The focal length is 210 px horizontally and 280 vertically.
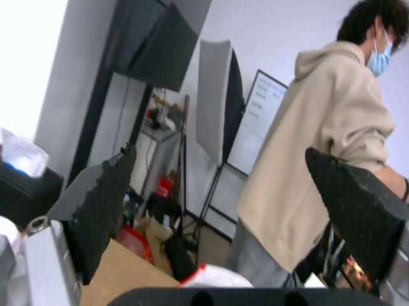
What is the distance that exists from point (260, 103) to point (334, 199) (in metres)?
2.270

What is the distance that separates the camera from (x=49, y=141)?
2.507 ft

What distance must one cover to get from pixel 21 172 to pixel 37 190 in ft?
0.191

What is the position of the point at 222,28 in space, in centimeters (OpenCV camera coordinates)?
(20.0, -108.9, 242.2)

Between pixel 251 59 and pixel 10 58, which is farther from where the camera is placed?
pixel 251 59

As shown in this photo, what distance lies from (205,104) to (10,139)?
125.5cm

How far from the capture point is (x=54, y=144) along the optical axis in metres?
0.788

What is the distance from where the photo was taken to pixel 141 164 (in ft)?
5.569

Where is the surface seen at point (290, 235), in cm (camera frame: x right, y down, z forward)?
(31.7, 23.3, 77.5)

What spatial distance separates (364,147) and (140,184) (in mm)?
1506

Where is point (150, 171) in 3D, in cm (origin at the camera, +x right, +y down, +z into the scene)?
(-47.7, 12.0, 178.5)

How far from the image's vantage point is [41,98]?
0.664 meters

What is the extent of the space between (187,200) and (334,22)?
2.297 meters

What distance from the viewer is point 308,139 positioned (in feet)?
2.469

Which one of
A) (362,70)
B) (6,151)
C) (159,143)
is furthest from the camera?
(159,143)

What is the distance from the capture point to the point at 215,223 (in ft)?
8.568

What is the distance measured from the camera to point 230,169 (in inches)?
98.36

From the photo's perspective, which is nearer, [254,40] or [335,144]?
[335,144]

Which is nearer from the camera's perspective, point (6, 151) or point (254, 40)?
point (6, 151)

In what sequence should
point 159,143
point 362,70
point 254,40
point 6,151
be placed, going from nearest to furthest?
1. point 6,151
2. point 362,70
3. point 159,143
4. point 254,40

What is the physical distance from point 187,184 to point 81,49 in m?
2.013

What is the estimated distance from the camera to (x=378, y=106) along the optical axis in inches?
25.87

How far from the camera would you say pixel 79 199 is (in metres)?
0.078
